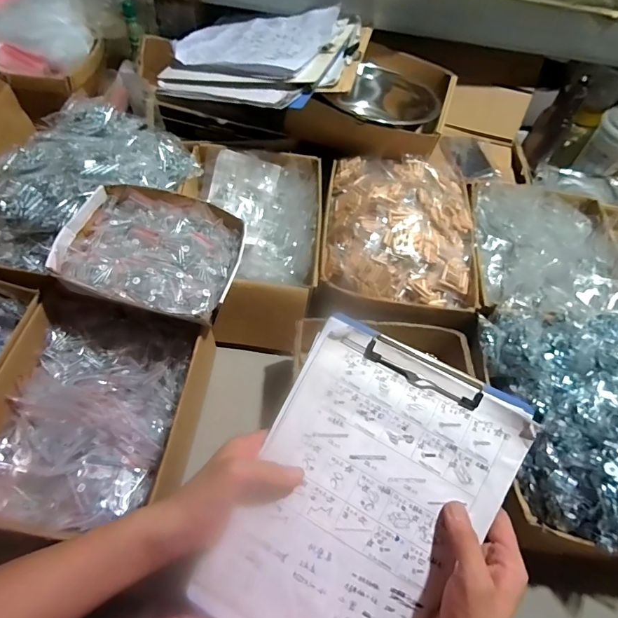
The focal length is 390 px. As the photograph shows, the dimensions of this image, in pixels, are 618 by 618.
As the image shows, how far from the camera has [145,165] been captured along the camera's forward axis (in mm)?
650

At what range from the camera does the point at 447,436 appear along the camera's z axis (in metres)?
0.37

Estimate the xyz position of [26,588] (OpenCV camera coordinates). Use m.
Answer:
(-0.226, 0.224, 0.288)

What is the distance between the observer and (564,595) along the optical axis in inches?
20.79

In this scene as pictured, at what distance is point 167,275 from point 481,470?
0.44 m

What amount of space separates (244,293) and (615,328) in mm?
519

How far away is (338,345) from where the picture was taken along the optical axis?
0.40 metres

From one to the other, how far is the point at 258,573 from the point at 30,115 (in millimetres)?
830

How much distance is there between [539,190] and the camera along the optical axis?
75.4cm

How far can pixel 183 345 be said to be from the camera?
563 millimetres

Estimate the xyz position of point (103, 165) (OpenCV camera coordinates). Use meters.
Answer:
(-0.311, -0.214, 0.581)

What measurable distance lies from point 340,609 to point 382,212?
1.769 feet

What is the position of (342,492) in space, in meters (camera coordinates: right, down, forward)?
(0.031, 0.175, 0.361)

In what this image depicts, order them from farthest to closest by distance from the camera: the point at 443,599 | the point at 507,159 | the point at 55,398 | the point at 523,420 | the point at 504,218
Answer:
the point at 507,159
the point at 504,218
the point at 55,398
the point at 523,420
the point at 443,599

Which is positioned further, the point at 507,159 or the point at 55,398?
the point at 507,159

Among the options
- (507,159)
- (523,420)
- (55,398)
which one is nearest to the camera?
(523,420)

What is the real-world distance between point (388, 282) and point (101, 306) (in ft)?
1.48

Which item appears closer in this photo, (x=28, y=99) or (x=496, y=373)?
(x=496, y=373)

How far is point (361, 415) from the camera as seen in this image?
0.38 metres

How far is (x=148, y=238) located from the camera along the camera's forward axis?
0.57 metres

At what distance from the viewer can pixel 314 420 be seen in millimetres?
377

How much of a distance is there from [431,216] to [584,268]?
29.6cm

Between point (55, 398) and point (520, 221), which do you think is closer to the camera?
point (55, 398)
